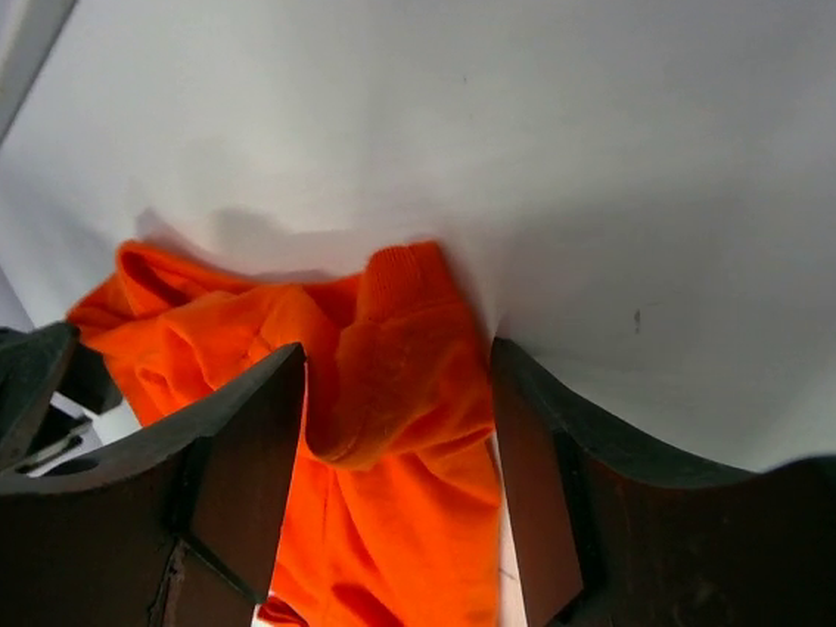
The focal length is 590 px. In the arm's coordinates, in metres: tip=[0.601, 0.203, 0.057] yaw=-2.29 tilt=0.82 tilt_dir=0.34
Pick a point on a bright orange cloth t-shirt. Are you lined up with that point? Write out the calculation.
Bright orange cloth t-shirt: at (387, 419)
Spot straight below the gripper: (398, 352)
Gap right in the picture: about 0.013 m
Gap up in the picture: about -0.003 m
Picture right, in the arm's axes = (cos(yaw), sin(yaw)) = (cos(-2.29), sin(-2.29)) = (-0.659, -0.752)
Picture up, in the arm's axes = (-sin(yaw), cos(yaw)) = (0.752, -0.659)
Move = gap right * picture right + gap up * picture up = 0.013 * (-0.659, -0.752) + (-0.003) * (0.752, -0.659) = (-0.011, -0.008) m
New position = tip + move = (0.601, 0.203) + (-0.011, -0.008) = (0.590, 0.195) m
Length of the move = sqrt((-0.011)^2 + (-0.008)^2) = 0.014 m
Lined up (within 0.02 m)? 0.014 < 0.02, so yes
